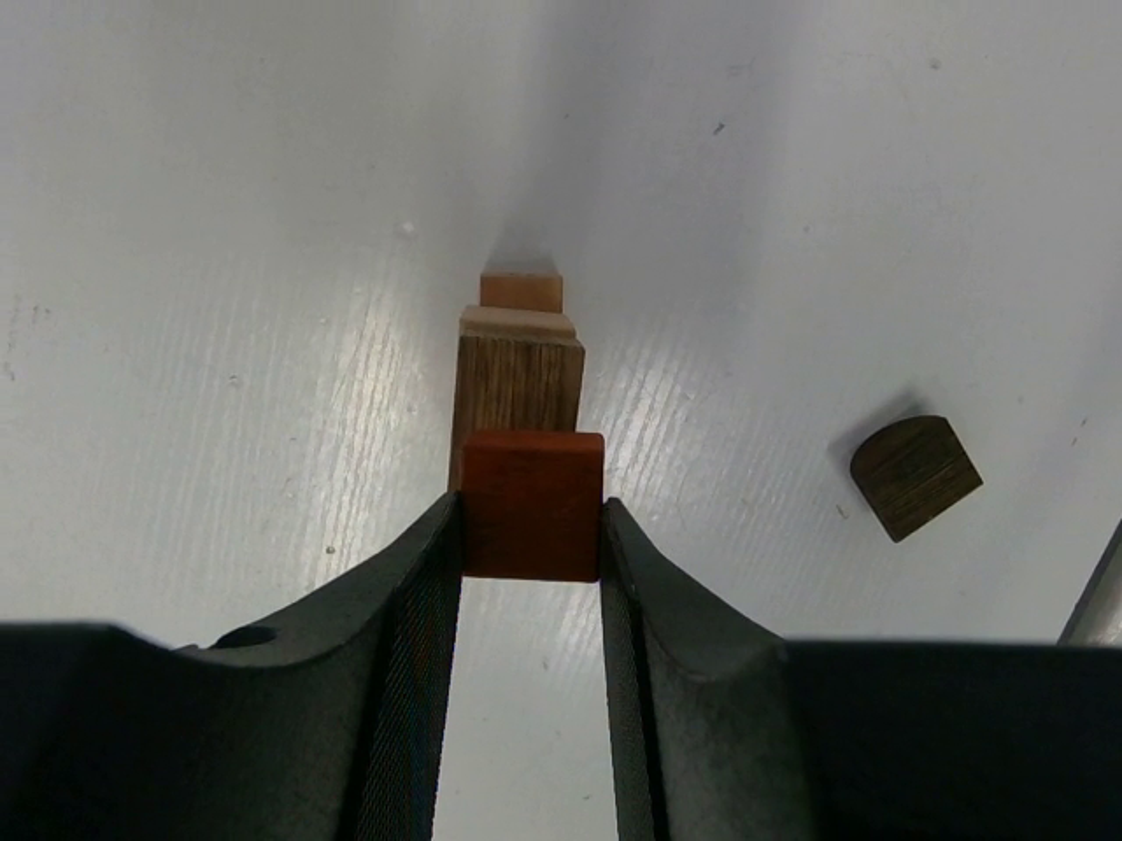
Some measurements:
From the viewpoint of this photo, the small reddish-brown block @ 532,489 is 0.14 m away.
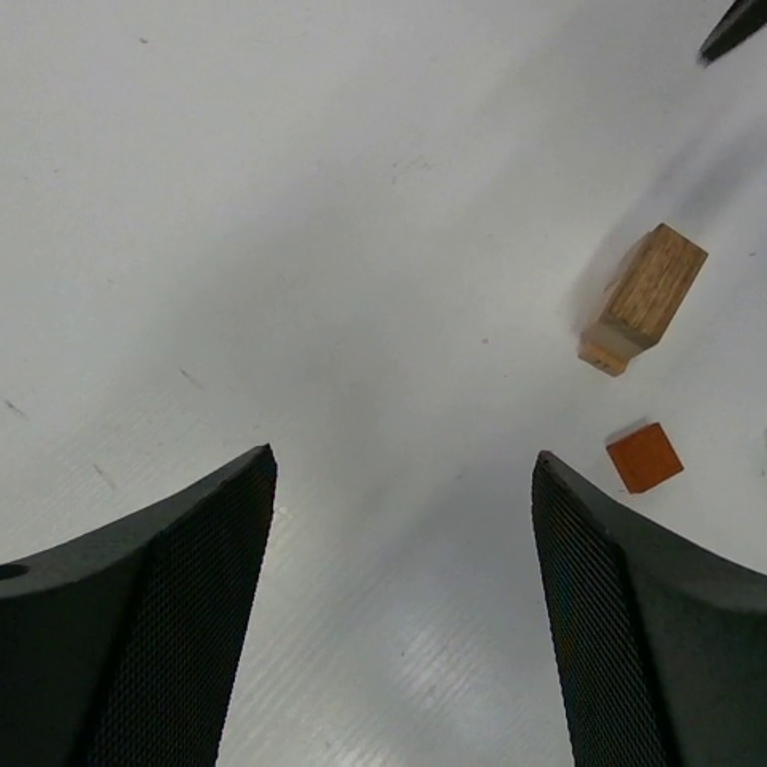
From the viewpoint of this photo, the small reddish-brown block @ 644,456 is 0.34 m away.
